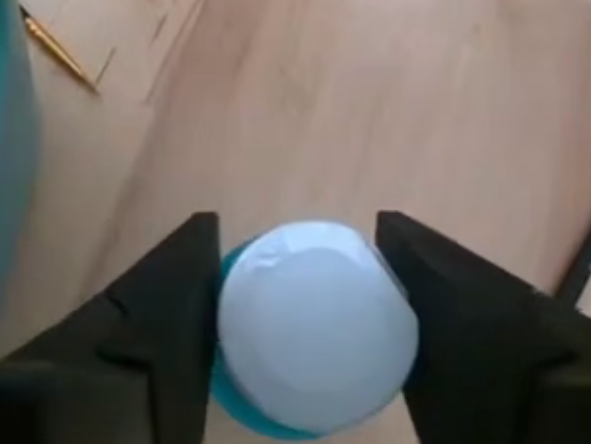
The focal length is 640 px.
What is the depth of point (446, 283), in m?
0.08
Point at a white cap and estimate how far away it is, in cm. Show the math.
Pixel: (319, 319)
Endpoints: (257, 238), (366, 418)
Span in pixels = sqrt((366 - 257)**2 + (418 - 238)**2) = 210 px
Real span ~ 2.8 cm
Distance = focal length * real span / span in pixels = 640 * 2.8 / 210 = 8.5 cm
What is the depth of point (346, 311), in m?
0.09
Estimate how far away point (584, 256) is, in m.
0.19
